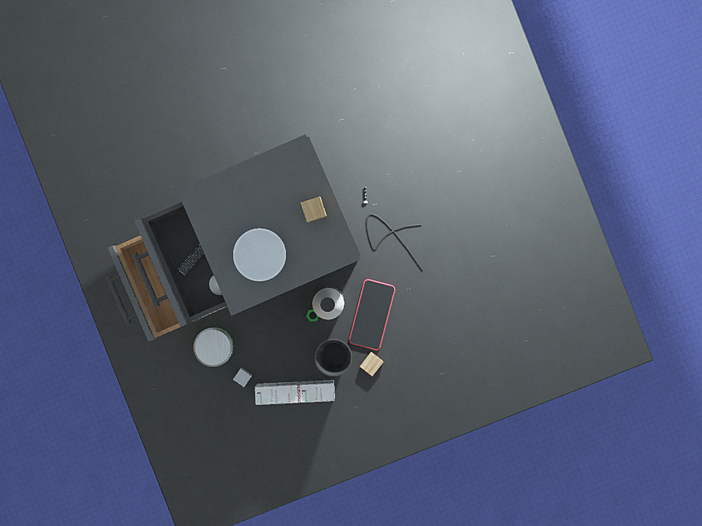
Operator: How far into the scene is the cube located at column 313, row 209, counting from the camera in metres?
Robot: 2.52
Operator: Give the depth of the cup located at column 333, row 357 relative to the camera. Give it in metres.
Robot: 3.15
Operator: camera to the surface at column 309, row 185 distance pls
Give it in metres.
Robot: 2.55
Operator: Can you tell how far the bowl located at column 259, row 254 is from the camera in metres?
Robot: 2.55
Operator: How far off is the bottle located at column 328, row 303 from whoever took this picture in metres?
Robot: 2.95
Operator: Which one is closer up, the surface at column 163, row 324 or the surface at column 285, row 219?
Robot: surface at column 285, row 219
